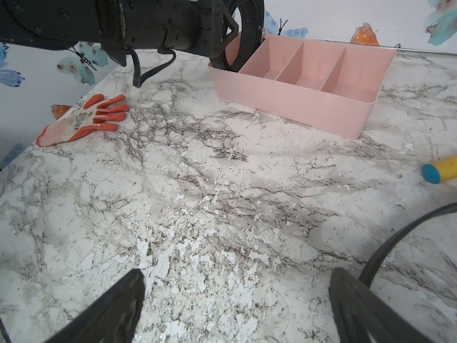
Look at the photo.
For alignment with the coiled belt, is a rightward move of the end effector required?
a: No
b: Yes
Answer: b
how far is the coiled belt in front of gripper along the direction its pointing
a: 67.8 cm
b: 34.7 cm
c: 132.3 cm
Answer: b
